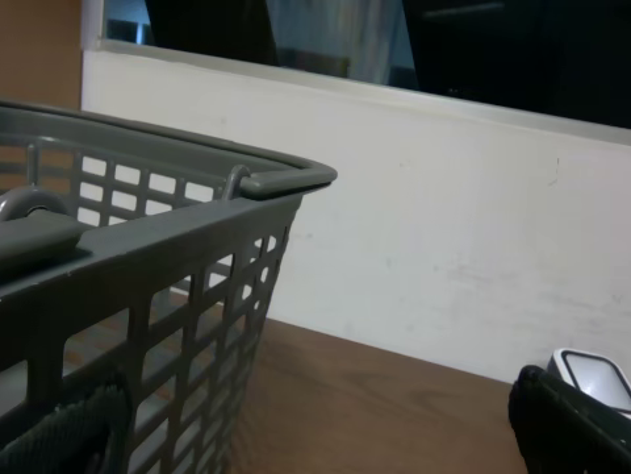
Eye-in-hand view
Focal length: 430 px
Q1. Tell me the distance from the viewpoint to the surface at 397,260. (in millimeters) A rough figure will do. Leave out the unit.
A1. 619

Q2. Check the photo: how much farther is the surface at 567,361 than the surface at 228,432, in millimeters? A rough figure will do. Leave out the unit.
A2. 235

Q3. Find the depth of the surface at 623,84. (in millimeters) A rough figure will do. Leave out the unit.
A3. 546

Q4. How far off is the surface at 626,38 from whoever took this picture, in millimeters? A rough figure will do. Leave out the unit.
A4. 534

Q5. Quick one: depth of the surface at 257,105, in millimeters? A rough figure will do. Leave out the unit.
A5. 615

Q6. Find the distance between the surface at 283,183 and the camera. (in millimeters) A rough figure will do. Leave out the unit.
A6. 190

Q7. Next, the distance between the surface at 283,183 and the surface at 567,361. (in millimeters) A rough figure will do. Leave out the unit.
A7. 502

